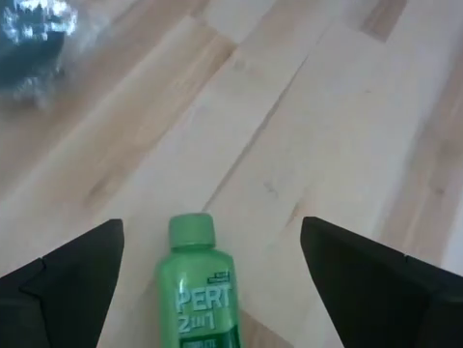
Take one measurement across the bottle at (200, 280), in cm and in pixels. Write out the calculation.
Physical size ≈ 3.7 cm
Endpoints: (158, 283), (235, 279)
Size in the image = √((235 − 158)² + (283 − 279)²) = 77 px
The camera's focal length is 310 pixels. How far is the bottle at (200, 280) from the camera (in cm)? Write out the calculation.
Depth = focal length × physical size / size in the image = 310 × 3.7 / 77 = 14.9 cm
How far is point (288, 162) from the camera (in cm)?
19.9
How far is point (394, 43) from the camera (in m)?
0.255
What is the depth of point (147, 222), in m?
0.173
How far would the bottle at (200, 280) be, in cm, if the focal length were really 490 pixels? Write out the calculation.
Depth = focal length × physical size / size in the image = 490 × 3.7 / 77 = 23.5 cm
